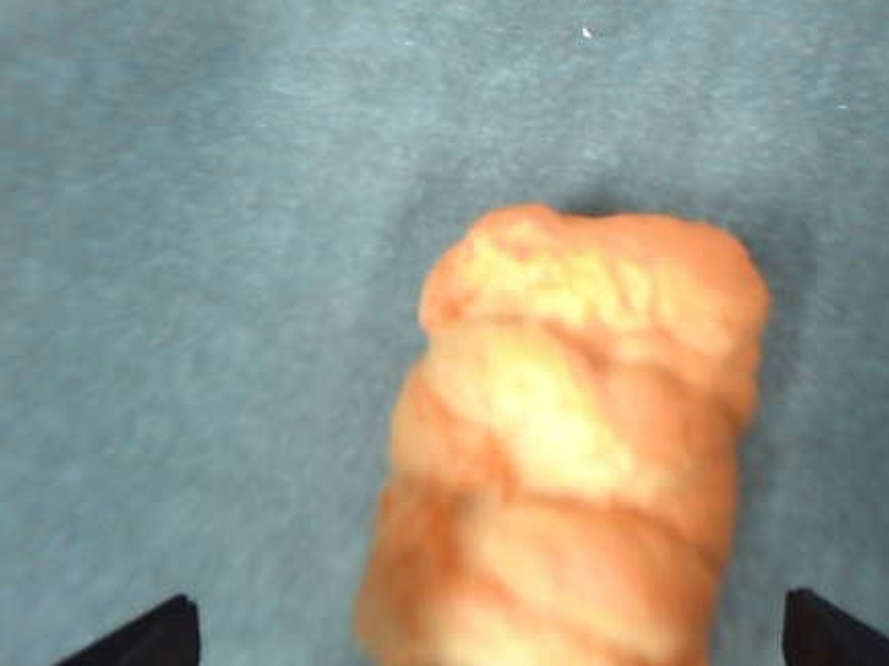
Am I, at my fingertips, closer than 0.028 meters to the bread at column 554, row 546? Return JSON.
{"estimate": true}
